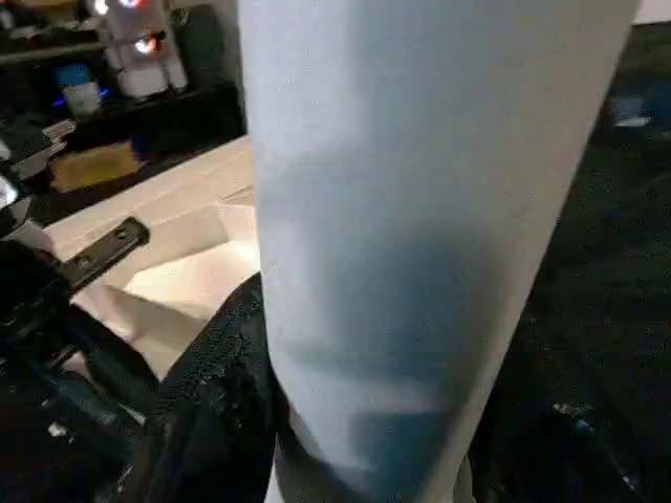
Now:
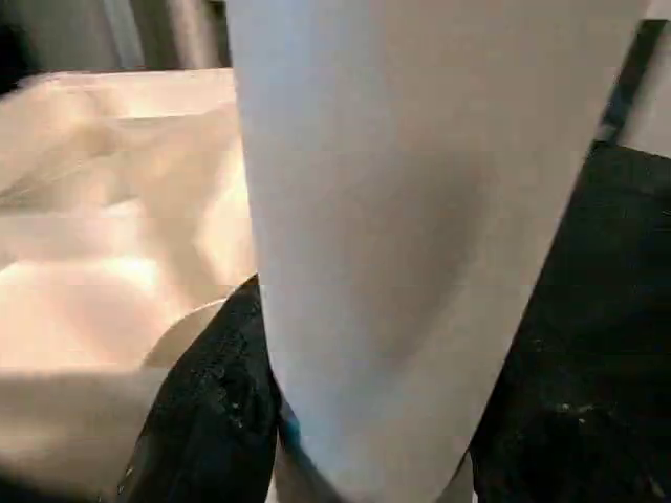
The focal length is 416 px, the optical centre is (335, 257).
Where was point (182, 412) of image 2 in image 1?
on the gripper
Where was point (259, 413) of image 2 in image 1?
on the gripper
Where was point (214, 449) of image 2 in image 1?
on the gripper
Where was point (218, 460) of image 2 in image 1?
on the gripper
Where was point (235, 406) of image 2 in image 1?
on the gripper
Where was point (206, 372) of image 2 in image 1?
on the gripper
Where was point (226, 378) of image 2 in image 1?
on the gripper
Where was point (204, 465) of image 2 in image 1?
on the gripper
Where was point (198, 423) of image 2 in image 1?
on the gripper
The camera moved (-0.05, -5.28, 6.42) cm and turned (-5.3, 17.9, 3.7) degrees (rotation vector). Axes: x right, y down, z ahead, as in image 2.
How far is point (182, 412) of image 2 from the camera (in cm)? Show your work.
In image 1: it moves with the camera, so can't triangulate
Depth ≈ 6.0 cm
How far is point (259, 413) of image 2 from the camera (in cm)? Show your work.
In image 1: it moves with the camera, so can't triangulate
Depth ≈ 6.8 cm
